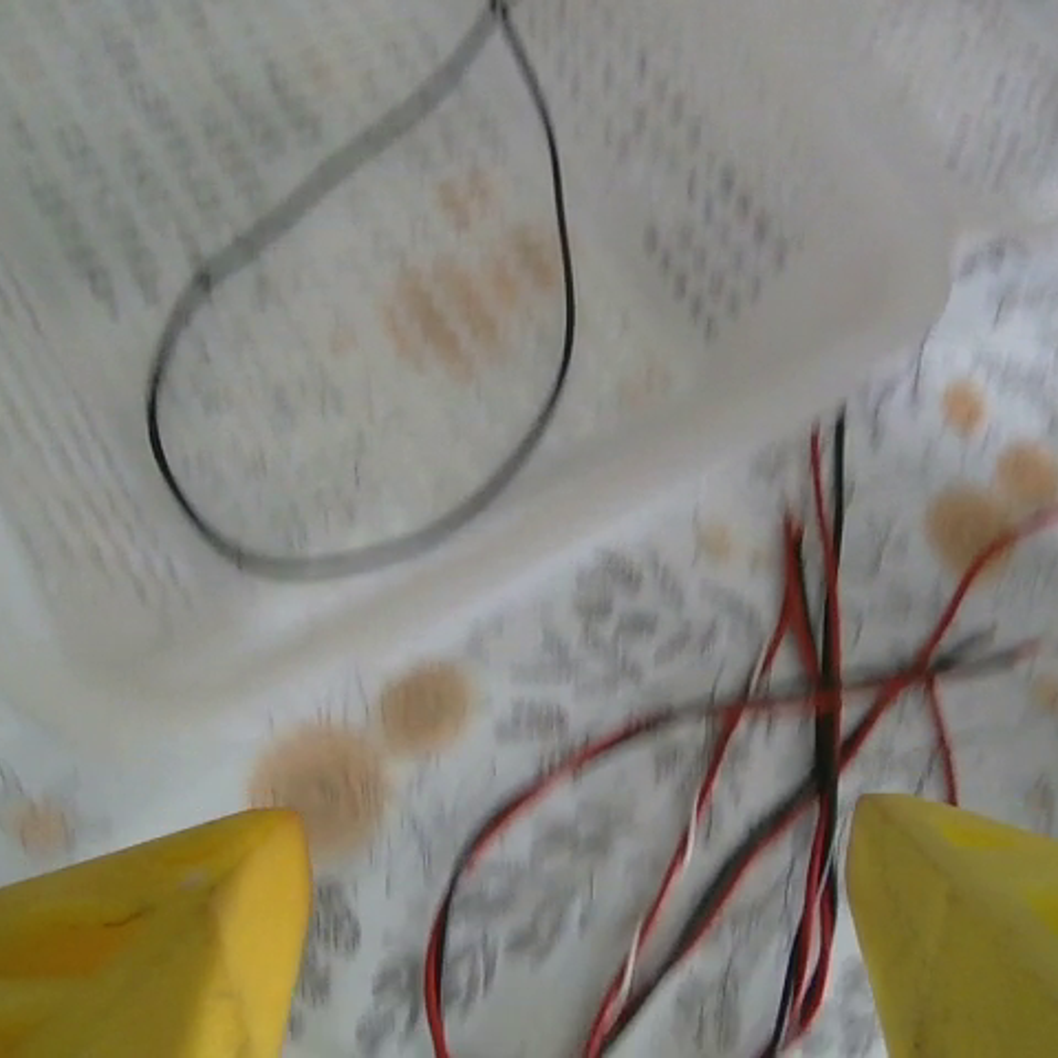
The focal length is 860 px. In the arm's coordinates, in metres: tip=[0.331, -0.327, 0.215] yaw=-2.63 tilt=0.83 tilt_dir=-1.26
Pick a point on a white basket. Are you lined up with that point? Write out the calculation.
White basket: at (54, 155)
Where the gripper would land, going straight down: (454, 848)
Error right in the picture ~ -0.152 m
Error up in the picture ~ 0.234 m
Picture right, in the arm's axes = (cos(yaw), sin(yaw)) = (cos(-2.63), sin(-2.63)) = (-0.872, -0.490)
Picture up, in the arm's axes = (-sin(yaw), cos(yaw)) = (0.490, -0.872)
Move = error right * picture right + error up * picture up = -0.152 * (-0.872, -0.490) + 0.234 * (0.490, -0.872) = (0.247, -0.130) m
Goal = tip + move = (0.331, -0.327) + (0.247, -0.130) = (0.578, -0.457) m
Length of the move = sqrt(0.247**2 + (-0.130)**2) = 0.279 m
Lined up (within 0.02 m)? 0.279 >= 0.02, so no
